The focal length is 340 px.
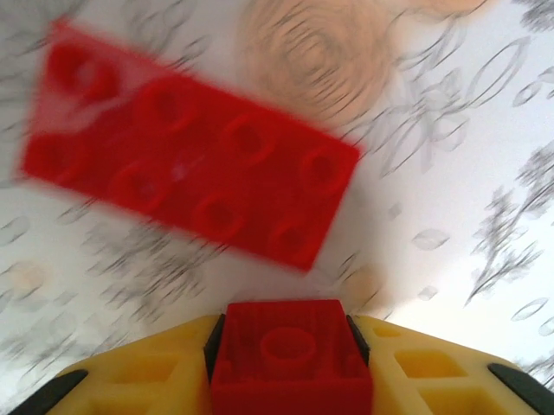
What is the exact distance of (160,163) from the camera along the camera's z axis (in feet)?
0.218

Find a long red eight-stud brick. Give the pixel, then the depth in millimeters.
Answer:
(186, 164), 67 millimeters

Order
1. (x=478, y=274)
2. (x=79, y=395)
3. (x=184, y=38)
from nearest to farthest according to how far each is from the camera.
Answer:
1. (x=79, y=395)
2. (x=184, y=38)
3. (x=478, y=274)

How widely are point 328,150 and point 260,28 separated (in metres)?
0.037

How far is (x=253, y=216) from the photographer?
7.1 cm

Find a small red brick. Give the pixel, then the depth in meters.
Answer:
[290, 359], 0.078 meters

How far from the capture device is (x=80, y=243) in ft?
0.288

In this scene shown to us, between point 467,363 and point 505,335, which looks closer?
point 467,363

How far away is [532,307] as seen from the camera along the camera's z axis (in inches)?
4.29

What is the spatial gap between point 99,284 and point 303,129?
0.069 m

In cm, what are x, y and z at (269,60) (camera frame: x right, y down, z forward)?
(-0.3, -3.6, 8.2)

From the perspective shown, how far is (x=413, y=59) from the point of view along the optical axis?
0.282 ft

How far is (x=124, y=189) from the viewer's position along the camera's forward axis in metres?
0.067

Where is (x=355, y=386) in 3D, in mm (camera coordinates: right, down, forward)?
(15, 36, 68)

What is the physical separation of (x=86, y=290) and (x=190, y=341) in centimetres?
3.7

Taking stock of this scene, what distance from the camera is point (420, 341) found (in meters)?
0.073

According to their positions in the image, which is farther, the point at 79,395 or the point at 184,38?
the point at 184,38

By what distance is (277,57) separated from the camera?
3.24 inches

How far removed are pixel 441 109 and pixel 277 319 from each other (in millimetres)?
71
